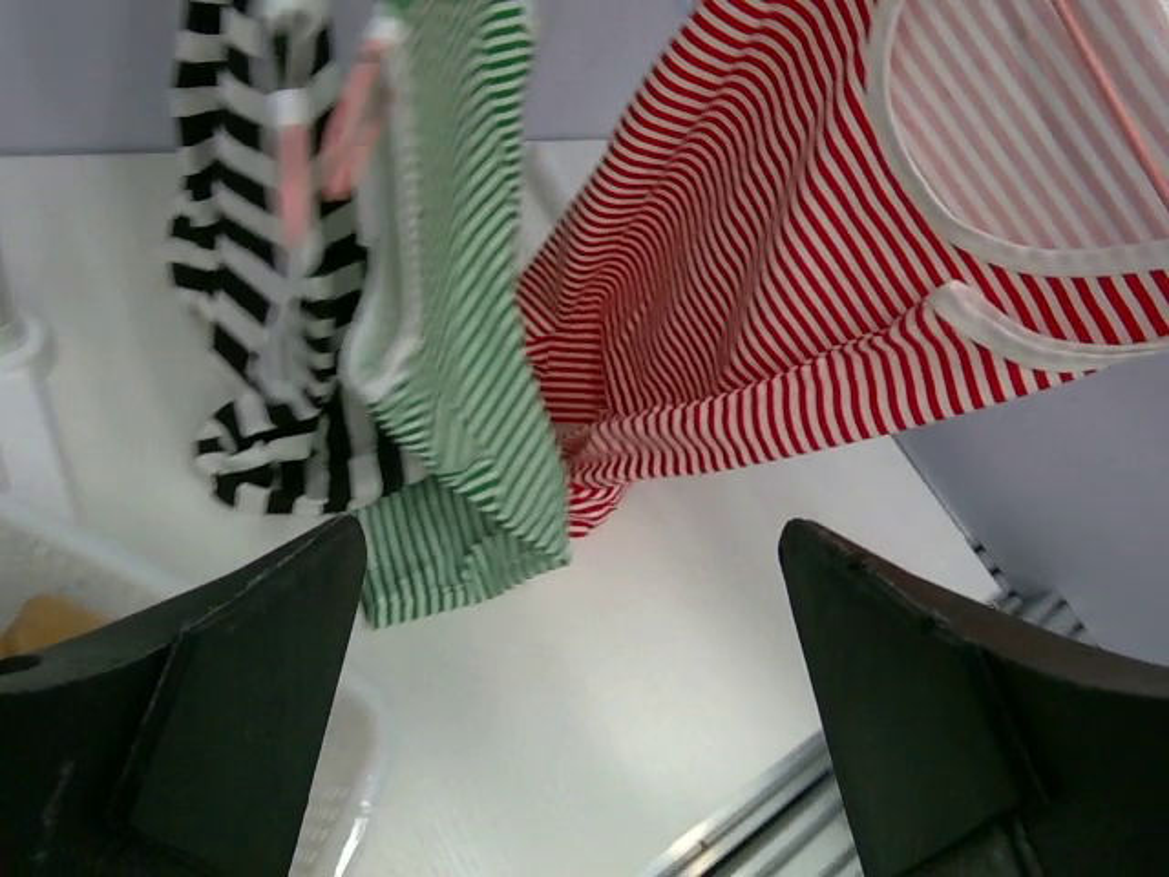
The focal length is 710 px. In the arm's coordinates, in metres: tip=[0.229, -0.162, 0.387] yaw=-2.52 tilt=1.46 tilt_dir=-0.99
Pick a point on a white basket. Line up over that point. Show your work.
White basket: at (50, 556)
Spot straight below the gripper: (373, 758)
Error right in the image: about -0.176 m
Error up in the image: about 0.083 m
Image right, in the arm's axes = (cos(yaw), sin(yaw)) = (cos(-2.52), sin(-2.52)) = (-0.813, -0.582)
Image up, in the arm's axes = (-sin(yaw), cos(yaw)) = (0.582, -0.813)
Move = error right * image right + error up * image up = -0.176 * (-0.813, -0.582) + 0.083 * (0.582, -0.813) = (0.191, 0.035) m
New position = tip + move = (0.229, -0.162) + (0.191, 0.035) = (0.420, -0.127) m
Distance to move = sqrt(0.191^2 + 0.035^2) = 0.194 m
Lined up before moving (within 0.02 m)? 0.194 >= 0.02, so no
